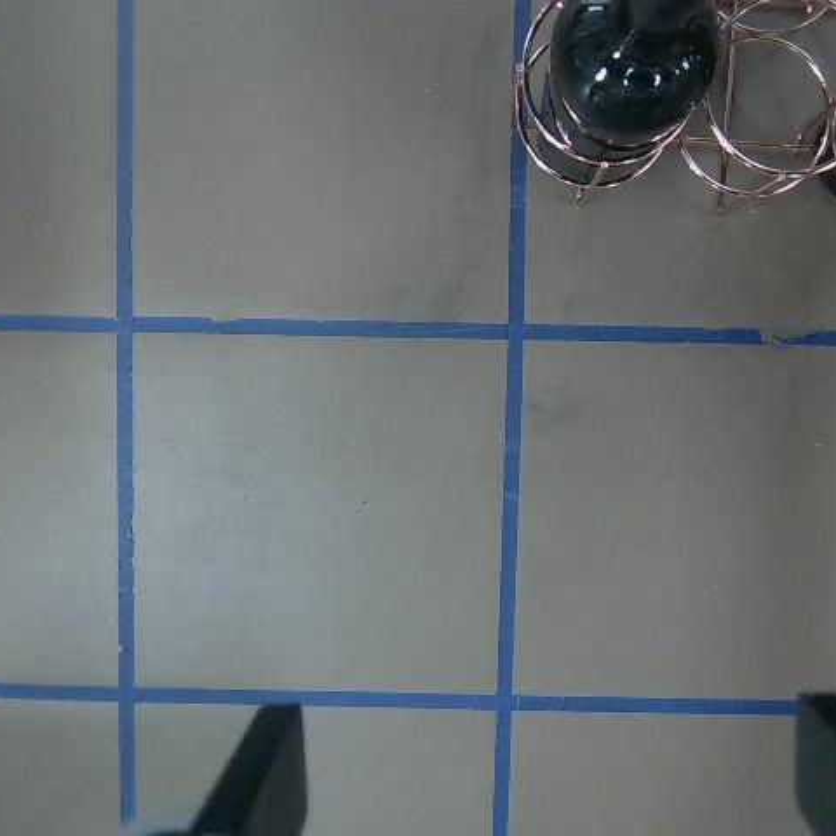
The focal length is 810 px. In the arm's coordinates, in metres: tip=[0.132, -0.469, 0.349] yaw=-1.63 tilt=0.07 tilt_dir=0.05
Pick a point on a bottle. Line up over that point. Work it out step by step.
Bottle: at (633, 61)
Spot straight below the gripper: (510, 499)
Offset right in the image: about 0.047 m
Offset up in the image: about 0.194 m
Image right, in the arm's axes = (cos(yaw), sin(yaw)) = (cos(-1.63), sin(-1.63)) = (-0.059, -0.998)
Image up, in the arm's axes = (-sin(yaw), cos(yaw)) = (0.998, -0.059)
Move = offset right * image right + offset up * image up = 0.047 * (-0.059, -0.998) + 0.194 * (0.998, -0.059) = (0.191, -0.058) m
Goal = tip + move = (0.132, -0.469) + (0.191, -0.058) = (0.323, -0.527) m
Distance to move = sqrt(0.191^2 + (-0.058)^2) = 0.200 m
Already lined up (within 0.02 m)? 0.200 >= 0.02, so no
